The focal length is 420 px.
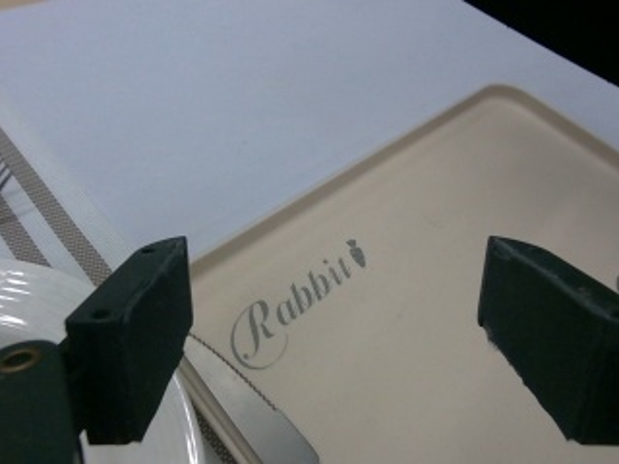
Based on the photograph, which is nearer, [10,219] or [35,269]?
[35,269]

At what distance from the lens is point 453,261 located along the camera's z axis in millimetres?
269

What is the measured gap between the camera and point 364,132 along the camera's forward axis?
334 millimetres

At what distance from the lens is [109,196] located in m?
0.255

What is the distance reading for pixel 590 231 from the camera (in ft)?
1.017

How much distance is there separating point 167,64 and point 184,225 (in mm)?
164

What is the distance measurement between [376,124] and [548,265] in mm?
291

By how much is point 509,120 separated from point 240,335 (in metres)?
0.307

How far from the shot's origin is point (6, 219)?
9.14 inches

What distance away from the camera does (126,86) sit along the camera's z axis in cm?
31.7

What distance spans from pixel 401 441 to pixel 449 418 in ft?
0.097

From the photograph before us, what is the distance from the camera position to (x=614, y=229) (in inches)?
12.47

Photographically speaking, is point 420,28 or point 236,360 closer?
point 236,360

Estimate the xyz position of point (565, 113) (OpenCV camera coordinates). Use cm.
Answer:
(24.6, -11.4, 40.5)

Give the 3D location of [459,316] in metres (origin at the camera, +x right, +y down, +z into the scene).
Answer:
(0.088, 0.049, 0.247)

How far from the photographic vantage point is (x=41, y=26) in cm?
33.9

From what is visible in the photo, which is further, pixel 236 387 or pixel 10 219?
pixel 10 219

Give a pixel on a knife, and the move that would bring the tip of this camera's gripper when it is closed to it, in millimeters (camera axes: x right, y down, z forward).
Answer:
[265, 430], offset (-27, 83, 76)
